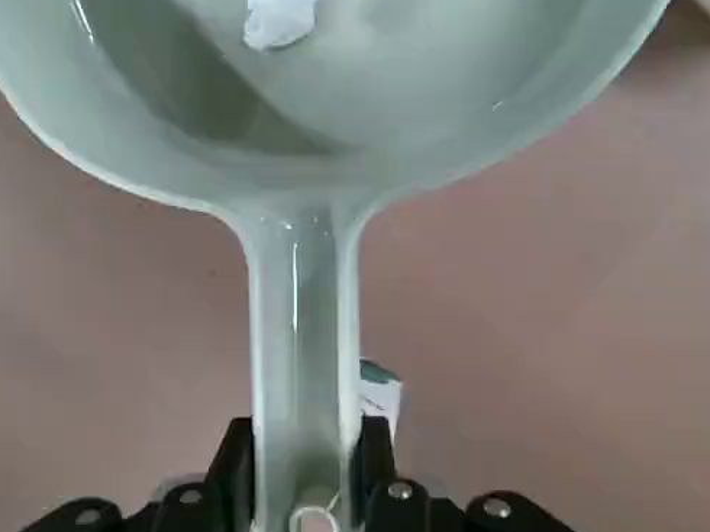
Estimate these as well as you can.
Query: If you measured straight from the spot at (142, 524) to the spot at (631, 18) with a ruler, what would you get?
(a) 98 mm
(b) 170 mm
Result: b
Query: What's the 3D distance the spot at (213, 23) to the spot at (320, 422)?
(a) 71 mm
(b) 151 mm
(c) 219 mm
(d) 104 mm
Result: b
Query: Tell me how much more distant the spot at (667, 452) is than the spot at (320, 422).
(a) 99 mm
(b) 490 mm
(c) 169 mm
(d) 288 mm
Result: d
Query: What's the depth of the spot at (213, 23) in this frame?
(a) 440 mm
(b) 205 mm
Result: b
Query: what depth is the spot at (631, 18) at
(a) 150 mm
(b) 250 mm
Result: a
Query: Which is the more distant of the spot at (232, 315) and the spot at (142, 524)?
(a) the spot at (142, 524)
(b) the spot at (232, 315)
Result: b
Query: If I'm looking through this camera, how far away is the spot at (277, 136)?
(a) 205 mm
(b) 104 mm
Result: a
